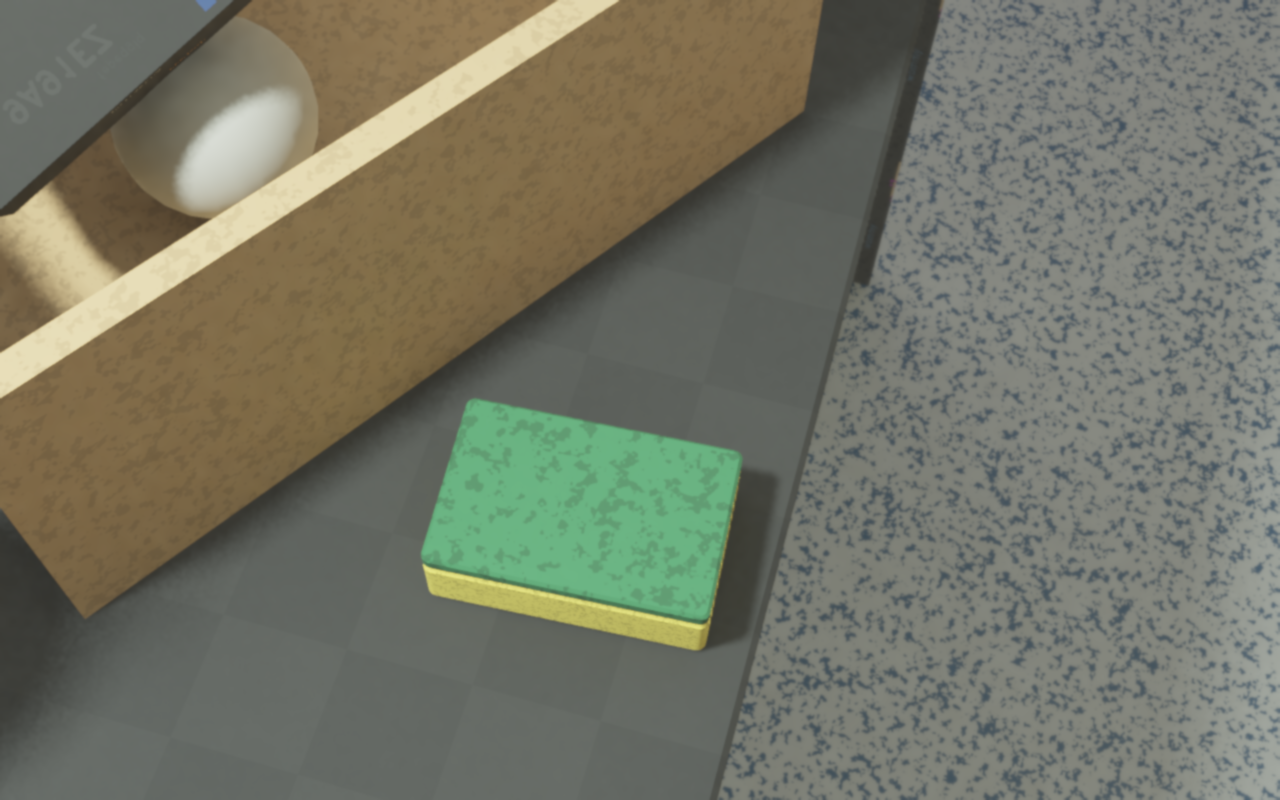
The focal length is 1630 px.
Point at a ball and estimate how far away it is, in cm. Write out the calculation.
Position in the image: (221, 123)
Endpoints: (150, 193), (300, 62)
Size in pixels = √((300 - 150)² + (193 - 62)²) = 199 px
Real size ≈ 6.4 cm
Distance from the camera = focal length · real size / size in pixels = 1630 · 6.4 / 199 = 52.4 cm
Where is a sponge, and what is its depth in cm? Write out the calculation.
Position in the image: (583, 523)
Endpoints: (439, 493), (724, 552)
Size in pixels = √((724 - 439)² + (552 - 493)²) = 291 px
Real size ≈ 8.6 cm
Distance from the camera = focal length · real size / size in pixels = 1630 · 8.6 / 291 = 48.2 cm
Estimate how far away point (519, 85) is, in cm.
45.1
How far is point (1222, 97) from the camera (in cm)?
175.7
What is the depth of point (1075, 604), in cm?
147.0
